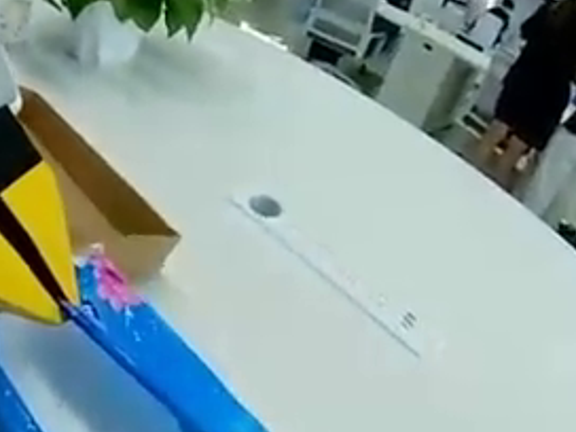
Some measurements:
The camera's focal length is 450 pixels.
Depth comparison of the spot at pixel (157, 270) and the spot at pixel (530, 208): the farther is the spot at pixel (530, 208).
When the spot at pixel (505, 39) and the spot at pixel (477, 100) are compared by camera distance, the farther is the spot at pixel (505, 39).
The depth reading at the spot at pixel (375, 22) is 3.12 meters.
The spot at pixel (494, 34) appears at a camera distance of 4.72 meters.
